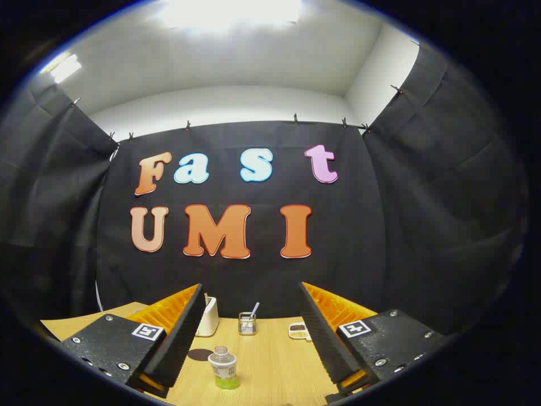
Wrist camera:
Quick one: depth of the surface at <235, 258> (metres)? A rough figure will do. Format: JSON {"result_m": 0.82}
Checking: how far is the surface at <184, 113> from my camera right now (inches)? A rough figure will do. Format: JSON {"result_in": 67}
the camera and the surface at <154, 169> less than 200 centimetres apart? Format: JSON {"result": true}
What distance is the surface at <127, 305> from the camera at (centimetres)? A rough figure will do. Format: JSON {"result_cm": 64}
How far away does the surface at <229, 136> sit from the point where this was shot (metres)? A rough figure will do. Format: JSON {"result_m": 1.13}
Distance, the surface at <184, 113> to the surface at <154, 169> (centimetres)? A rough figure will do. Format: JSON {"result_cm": 116}
